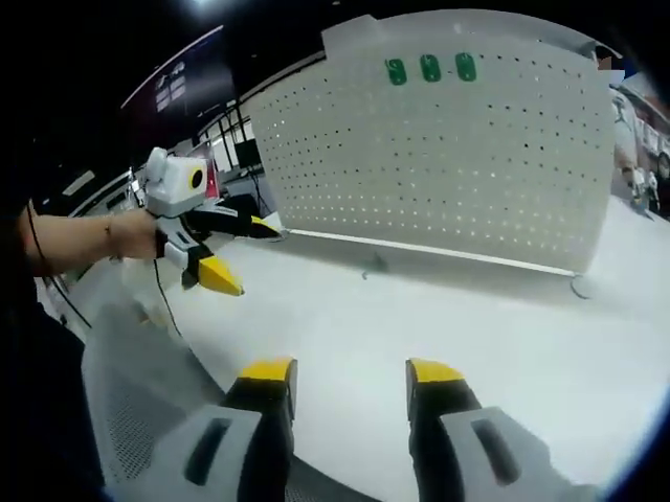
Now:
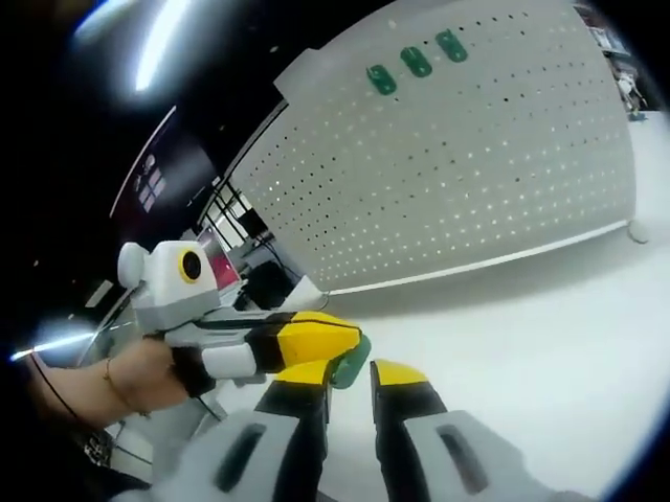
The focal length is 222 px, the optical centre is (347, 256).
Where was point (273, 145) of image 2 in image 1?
[291, 91]
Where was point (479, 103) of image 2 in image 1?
[472, 119]
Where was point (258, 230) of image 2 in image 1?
[250, 161]
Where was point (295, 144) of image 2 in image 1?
[309, 97]
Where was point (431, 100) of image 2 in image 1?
[432, 102]
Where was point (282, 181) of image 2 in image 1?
[286, 122]
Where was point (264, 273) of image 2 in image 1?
[240, 204]
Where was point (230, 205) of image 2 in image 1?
[234, 129]
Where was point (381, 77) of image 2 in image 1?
[397, 70]
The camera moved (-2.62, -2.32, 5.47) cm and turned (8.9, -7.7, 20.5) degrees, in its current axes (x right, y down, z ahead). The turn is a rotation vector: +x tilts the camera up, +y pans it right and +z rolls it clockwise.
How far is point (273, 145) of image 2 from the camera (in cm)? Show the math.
Same point in image 1: (291, 91)
Lens distortion: too large to triangulate
Depth by eye ≈ 33.5 cm
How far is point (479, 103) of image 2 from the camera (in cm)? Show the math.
Same point in image 1: (472, 119)
Lens distortion: too large to triangulate
Depth by eye ≈ 17.8 cm
